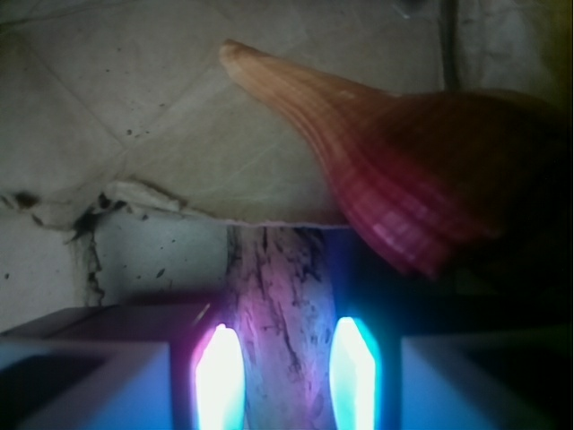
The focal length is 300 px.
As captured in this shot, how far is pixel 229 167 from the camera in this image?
64 millimetres

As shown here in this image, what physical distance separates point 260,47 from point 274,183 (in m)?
0.034

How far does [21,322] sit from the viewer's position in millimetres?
68

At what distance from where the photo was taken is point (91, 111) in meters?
0.069

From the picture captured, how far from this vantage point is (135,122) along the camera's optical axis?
6.9 centimetres

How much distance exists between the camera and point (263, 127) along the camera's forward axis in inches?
2.56

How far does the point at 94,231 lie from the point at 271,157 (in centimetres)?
4.6

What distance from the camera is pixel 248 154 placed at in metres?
0.064

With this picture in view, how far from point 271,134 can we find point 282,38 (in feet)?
0.080

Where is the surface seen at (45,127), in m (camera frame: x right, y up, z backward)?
(-0.055, 0.022, -0.068)

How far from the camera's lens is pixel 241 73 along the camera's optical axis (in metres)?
0.068

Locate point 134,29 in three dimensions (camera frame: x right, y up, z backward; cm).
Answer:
(-3.5, 4.8, -7.0)

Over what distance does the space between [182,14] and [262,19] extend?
0.79 inches

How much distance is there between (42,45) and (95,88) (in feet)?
0.071

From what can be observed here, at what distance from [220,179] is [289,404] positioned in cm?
5.0

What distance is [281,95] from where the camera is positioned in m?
0.065

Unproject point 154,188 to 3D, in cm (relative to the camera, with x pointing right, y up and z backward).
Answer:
(-2.6, 0.7, -6.5)

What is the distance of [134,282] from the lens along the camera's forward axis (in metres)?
0.068
